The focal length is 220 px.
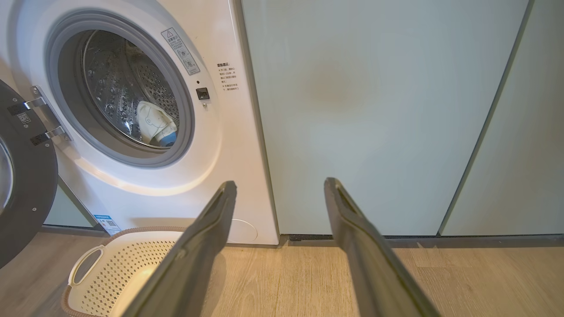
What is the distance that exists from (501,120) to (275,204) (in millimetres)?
499

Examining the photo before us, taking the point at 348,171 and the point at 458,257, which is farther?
the point at 458,257

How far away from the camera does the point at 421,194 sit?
0.486 meters

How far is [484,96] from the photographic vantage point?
35.7cm

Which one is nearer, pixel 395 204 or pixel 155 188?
pixel 395 204

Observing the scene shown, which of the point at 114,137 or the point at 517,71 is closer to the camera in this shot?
the point at 517,71

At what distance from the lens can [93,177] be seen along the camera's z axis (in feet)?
1.892

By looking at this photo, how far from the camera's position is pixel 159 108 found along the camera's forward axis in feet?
2.049

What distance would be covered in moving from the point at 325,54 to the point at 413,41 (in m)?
0.133

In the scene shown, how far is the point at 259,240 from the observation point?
646 millimetres

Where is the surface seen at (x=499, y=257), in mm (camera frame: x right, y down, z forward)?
(614, 279, 570)

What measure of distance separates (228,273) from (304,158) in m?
0.421

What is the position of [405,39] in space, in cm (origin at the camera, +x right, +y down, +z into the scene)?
(19.2, -18.2, 32.4)

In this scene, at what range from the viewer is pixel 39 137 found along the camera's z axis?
18.66 inches

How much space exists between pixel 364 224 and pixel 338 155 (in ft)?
1.251

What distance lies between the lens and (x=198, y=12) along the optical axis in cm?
33.1

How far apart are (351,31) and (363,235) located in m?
0.341

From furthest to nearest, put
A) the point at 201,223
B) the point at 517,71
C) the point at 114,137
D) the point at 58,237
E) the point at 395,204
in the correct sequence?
1. the point at 58,237
2. the point at 114,137
3. the point at 395,204
4. the point at 517,71
5. the point at 201,223

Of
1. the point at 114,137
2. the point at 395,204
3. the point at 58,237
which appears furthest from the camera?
the point at 58,237

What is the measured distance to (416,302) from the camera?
60 millimetres

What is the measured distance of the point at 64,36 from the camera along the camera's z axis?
393mm

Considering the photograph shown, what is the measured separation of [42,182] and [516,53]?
0.965 m

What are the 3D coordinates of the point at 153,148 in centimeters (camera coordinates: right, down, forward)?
(-37.0, -2.9, 62.1)
